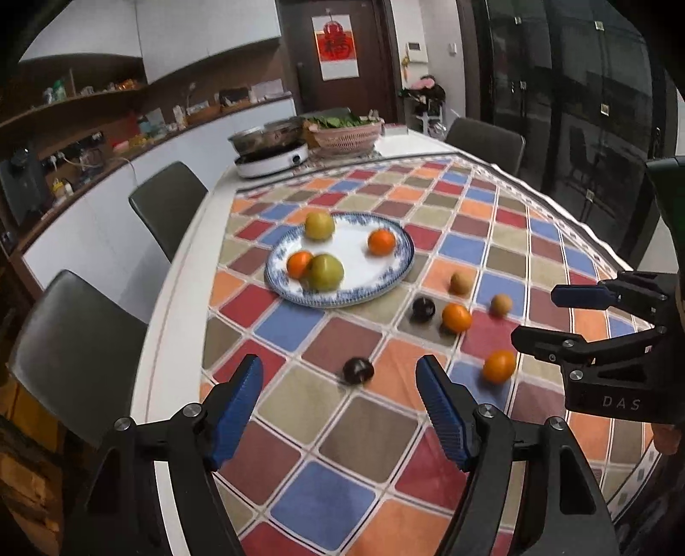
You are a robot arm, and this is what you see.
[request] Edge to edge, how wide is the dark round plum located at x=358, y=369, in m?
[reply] 0.029m
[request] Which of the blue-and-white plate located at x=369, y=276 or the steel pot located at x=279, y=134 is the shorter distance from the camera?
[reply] the blue-and-white plate
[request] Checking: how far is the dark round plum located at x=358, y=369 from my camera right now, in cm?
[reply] 22.9cm
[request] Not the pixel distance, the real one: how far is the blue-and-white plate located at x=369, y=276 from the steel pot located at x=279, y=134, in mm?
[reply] 559mm
